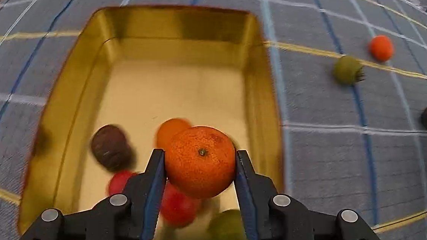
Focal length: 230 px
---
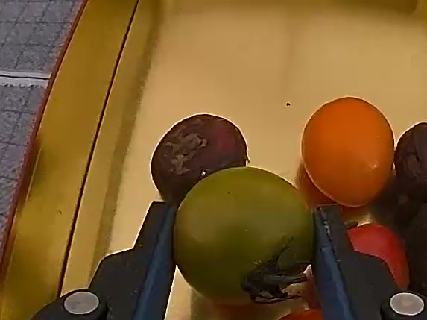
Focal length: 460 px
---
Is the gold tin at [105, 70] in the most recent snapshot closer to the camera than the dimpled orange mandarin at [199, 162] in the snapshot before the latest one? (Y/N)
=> N
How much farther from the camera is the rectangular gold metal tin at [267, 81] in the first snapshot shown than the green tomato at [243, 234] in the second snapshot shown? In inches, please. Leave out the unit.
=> 3.2
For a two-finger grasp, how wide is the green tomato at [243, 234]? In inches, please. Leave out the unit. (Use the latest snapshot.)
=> 1.4
